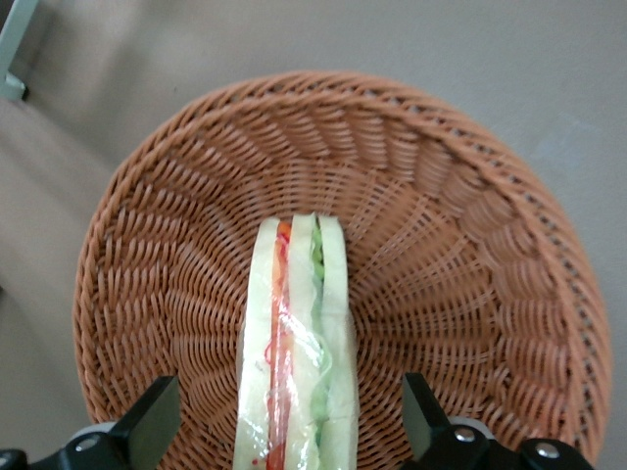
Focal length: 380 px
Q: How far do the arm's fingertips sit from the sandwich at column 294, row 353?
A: Roughly 7 mm
